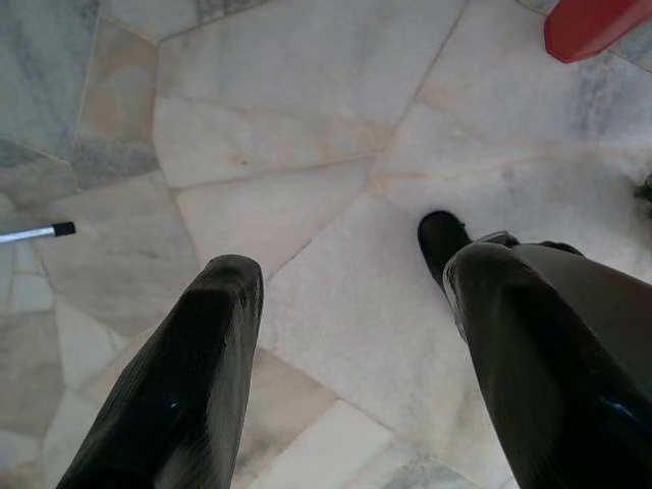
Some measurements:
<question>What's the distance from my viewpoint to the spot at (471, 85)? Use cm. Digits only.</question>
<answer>58.8</answer>
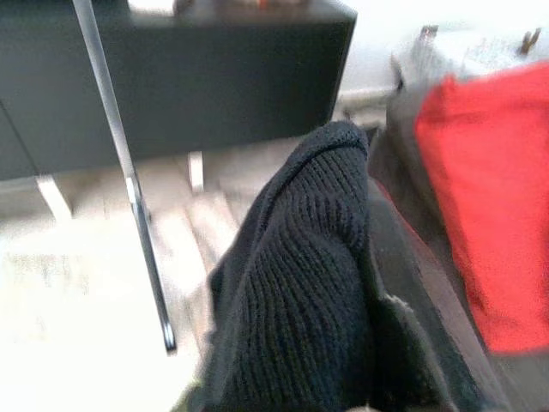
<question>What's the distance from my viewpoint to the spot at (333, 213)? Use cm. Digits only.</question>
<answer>6.2</answer>
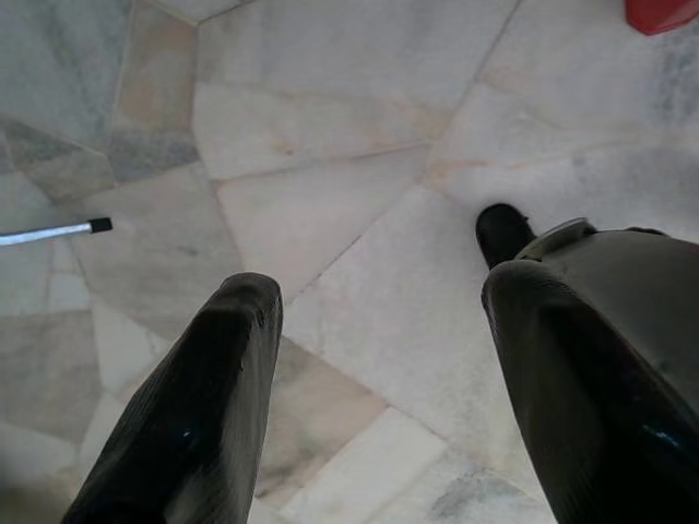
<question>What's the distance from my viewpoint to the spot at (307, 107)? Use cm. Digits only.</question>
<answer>62.6</answer>
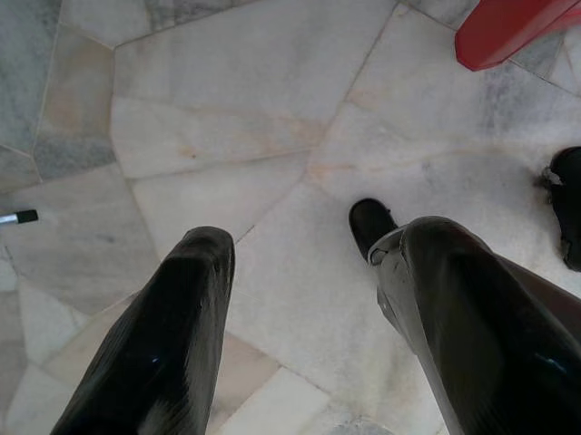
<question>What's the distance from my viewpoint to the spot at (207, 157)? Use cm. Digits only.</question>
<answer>64.0</answer>
